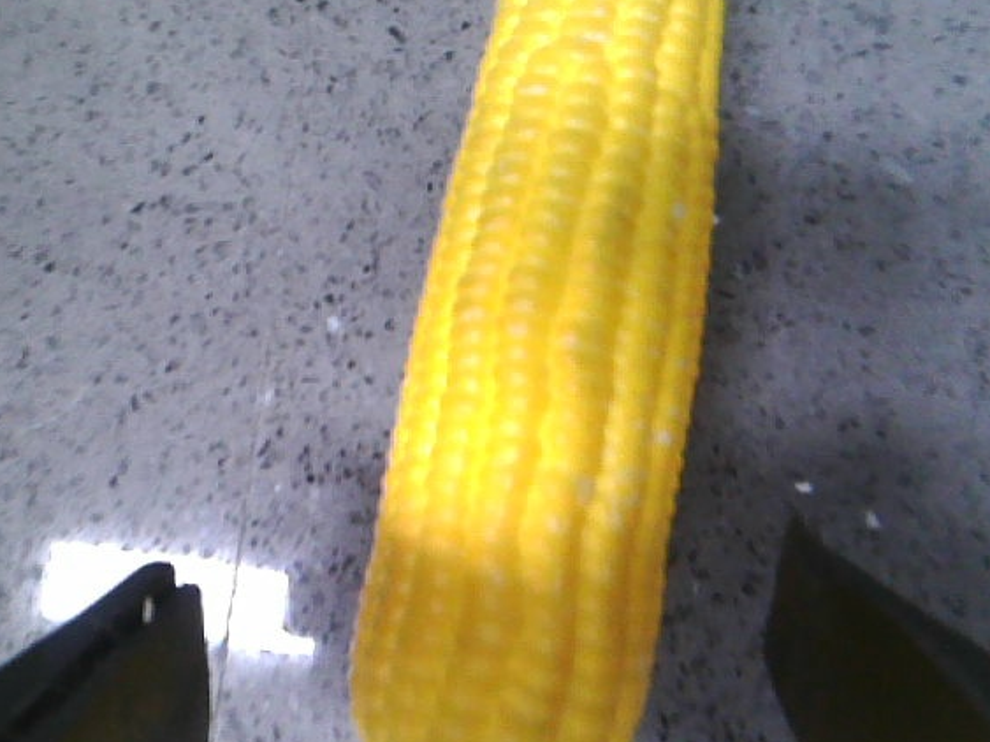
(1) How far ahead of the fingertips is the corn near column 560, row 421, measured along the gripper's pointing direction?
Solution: ~22 mm.
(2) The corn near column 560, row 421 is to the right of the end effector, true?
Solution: Yes.
